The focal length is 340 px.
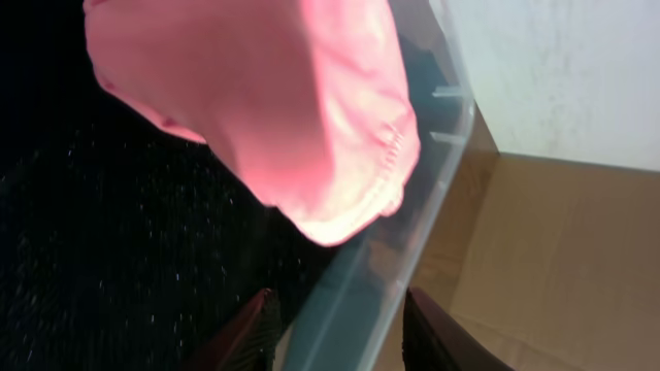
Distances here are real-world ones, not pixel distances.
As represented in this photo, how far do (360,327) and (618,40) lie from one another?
1.365 ft

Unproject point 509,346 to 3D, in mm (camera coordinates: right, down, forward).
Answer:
(373, 339, 698)

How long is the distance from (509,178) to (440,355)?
83.9 cm

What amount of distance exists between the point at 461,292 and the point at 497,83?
1.573 ft

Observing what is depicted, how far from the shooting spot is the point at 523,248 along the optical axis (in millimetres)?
739

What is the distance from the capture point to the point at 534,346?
67.7 centimetres

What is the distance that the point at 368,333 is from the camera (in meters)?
0.224

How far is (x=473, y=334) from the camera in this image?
0.740 metres

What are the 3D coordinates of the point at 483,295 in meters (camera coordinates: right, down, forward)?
(0.340, 0.247, 0.752)

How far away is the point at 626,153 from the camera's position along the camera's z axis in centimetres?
61.7

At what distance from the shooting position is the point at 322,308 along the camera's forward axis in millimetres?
242

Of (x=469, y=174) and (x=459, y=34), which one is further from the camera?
(x=469, y=174)

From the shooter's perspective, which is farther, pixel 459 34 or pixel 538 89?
pixel 538 89

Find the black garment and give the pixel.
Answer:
(113, 257)

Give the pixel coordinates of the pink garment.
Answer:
(278,103)

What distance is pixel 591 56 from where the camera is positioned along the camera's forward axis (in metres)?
0.401

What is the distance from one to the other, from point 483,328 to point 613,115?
0.488m

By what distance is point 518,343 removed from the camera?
0.693m
